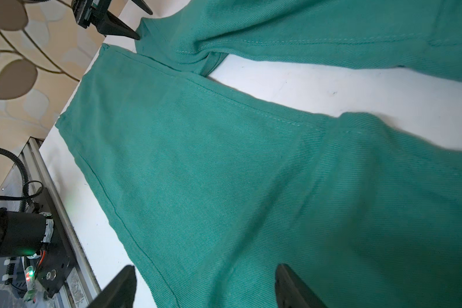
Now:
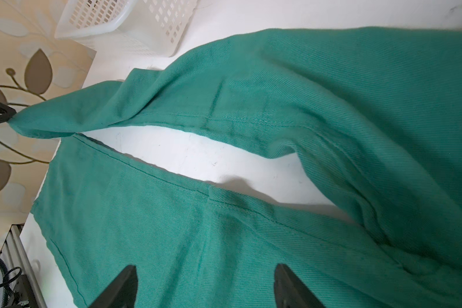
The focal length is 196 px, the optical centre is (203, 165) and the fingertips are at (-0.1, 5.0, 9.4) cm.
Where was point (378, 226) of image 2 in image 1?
out of view
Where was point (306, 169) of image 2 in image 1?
out of view
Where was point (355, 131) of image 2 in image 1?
out of view
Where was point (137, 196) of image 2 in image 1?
[205, 121]
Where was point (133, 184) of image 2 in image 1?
[199, 106]
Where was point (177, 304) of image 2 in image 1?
[263, 245]
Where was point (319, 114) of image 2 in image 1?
out of view
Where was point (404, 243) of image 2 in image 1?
out of view
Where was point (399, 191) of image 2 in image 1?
out of view
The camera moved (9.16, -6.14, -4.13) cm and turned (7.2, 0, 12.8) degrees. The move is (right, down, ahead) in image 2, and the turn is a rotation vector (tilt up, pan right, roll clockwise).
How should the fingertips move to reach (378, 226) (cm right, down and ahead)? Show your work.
Same point in image 1: out of view, so can't triangulate
Estimated depth ≈ 13.3 cm
Right of the camera ≈ 11.9 cm
Down from the camera ≈ 3.9 cm
Offset = (right, down, depth) - fingertips = (11.9, 3.9, 13.3) - (-0.1, 5.0, 9.4) = (12.0, -1.1, 3.9) cm
Between the fingers? no
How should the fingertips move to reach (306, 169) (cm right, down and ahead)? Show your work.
Same point in image 1: out of view, so can't triangulate
Estimated depth ≈ 16.0 cm
Right of the camera = (x - centre x) · depth / focal length = (306 - 203) · 16.0 / 196 = 8.4 cm
Down from the camera = (y - centre y) · depth / focal length = (169 - 165) · 16.0 / 196 = 0.3 cm
Offset = (right, down, depth) - fingertips = (8.4, 0.3, 16.0) - (-0.1, 5.0, 9.4) = (8.5, -4.7, 6.6) cm
Between the fingers? no
